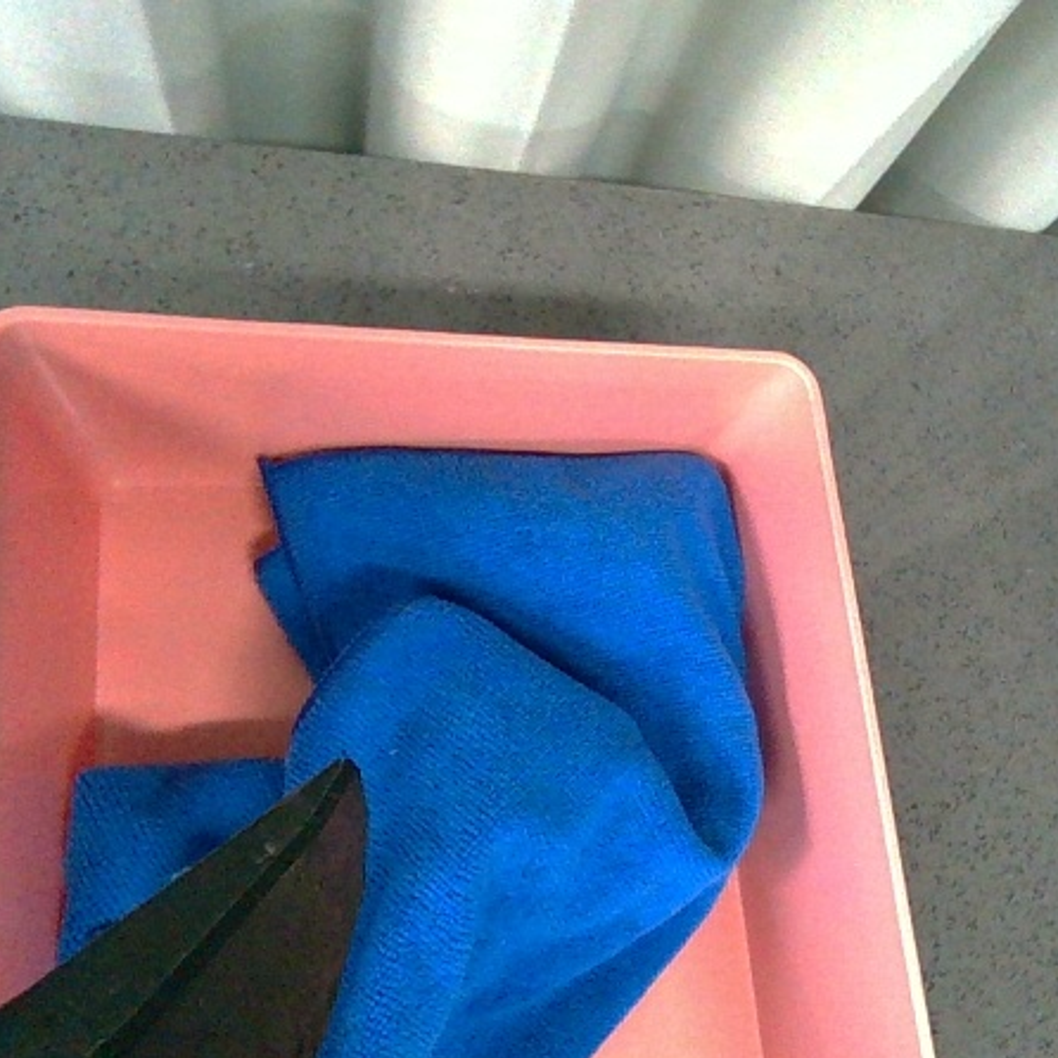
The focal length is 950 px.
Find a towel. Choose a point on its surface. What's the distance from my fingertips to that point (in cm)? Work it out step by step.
Where the fingertips would meet: at (739, 793), depth ≈ 10.0 cm
Towel: at (525, 715), depth ≈ 28.7 cm
Ahead = object depth − fingertip depth = 28.7 − 10.0 = 18.7 cm
Right of the fingertips ≈ -5.0 cm
Down from the fingertips ≈ 1.8 cm
Total distance = √(ahead² + right² + down²) = √(18.7² + (-5.0)² + 1.8²) = 19.4 cm
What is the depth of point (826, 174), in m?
0.457
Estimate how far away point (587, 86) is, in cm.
39.7
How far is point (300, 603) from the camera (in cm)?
33.4
